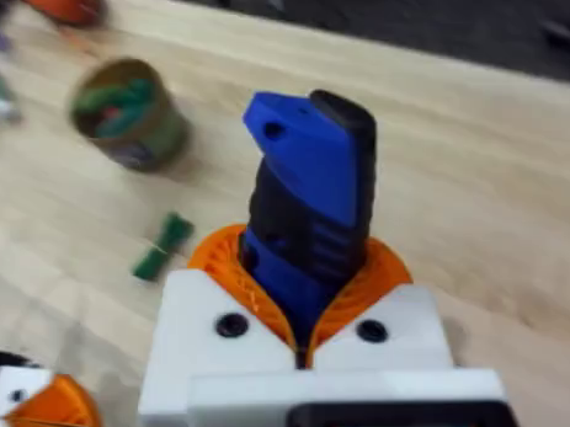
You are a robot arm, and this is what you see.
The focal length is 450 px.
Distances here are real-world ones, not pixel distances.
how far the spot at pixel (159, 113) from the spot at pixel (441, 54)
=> ~142.4 centimetres
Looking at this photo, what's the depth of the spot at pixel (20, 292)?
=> It's 64.2 centimetres away.
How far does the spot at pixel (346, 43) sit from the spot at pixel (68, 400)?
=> Close to 58.5 centimetres.
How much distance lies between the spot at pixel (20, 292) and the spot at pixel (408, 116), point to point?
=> Roughly 59.4 centimetres in a straight line.
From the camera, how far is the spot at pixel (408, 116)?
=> Approximately 61.1 centimetres.
